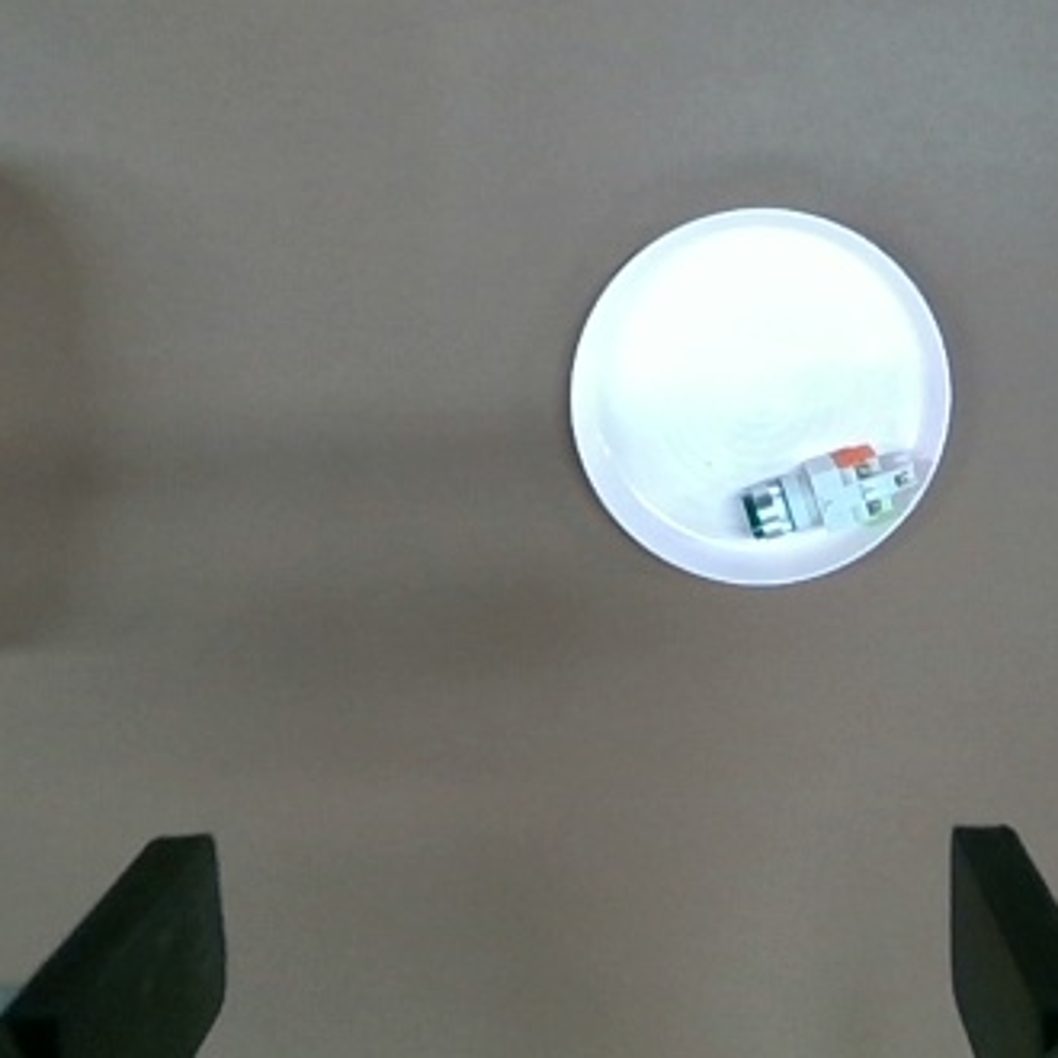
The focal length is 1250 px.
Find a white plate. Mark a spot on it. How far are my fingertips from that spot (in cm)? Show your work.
Where the fingertips would meet: pixel (586, 854), depth ≈ 16.4 cm
White plate: pixel (764, 341), depth ≈ 61.3 cm
Ahead = object depth − fingertip depth = 61.3 − 16.4 = 44.9 cm
Right of the fingertips ≈ 5.8 cm
Down from the fingertips ≈ -9.0 cm
Straight-line distance = √(ahead² + right² + down²) = √(44.9² + 5.8² + (-9.0)²) = 46.2 cm
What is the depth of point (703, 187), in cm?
61.0
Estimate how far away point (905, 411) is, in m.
0.616
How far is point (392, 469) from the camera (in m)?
0.632
